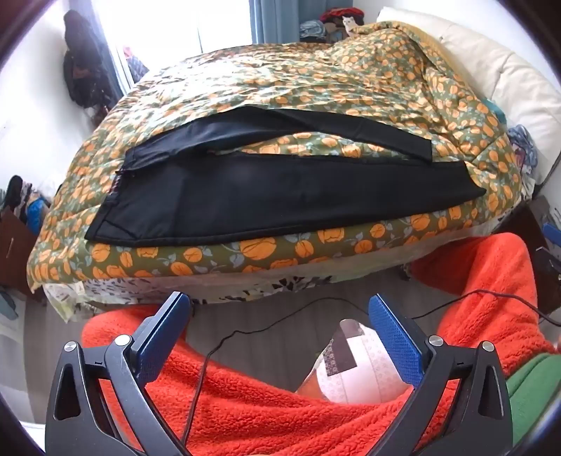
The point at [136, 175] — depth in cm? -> It's about 44.1 centimeters away.
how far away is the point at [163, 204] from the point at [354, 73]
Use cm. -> 103.3 centimeters
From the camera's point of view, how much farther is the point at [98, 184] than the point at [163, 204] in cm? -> Looks like 8.9 centimeters.
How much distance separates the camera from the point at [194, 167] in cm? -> About 42.8 centimeters from the camera.
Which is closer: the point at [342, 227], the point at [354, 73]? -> The closer one is the point at [342, 227].
